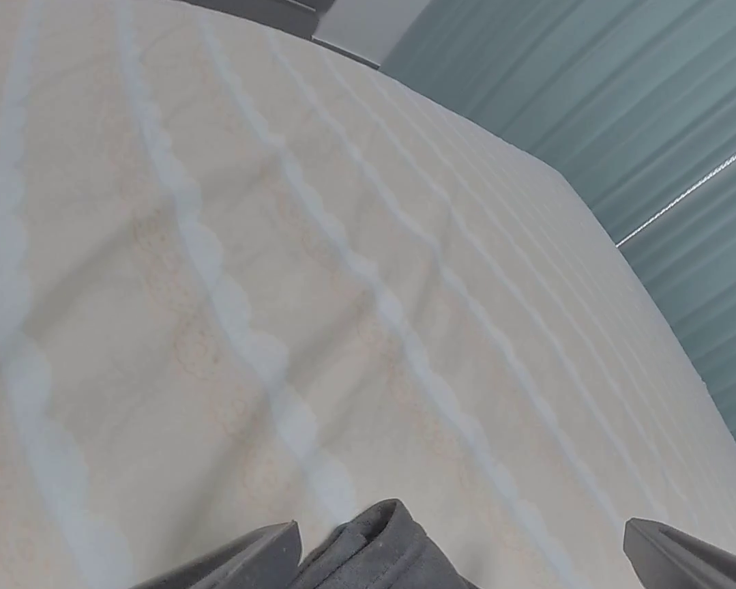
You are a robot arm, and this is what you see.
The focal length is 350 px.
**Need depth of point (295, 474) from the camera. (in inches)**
about 4.6 inches

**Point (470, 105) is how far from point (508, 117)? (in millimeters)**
about 214 millimeters

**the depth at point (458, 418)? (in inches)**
about 6.6 inches

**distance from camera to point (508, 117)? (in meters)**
about 1.469 meters

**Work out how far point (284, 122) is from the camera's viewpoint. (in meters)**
about 0.263 meters

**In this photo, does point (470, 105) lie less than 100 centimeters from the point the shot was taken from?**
nope

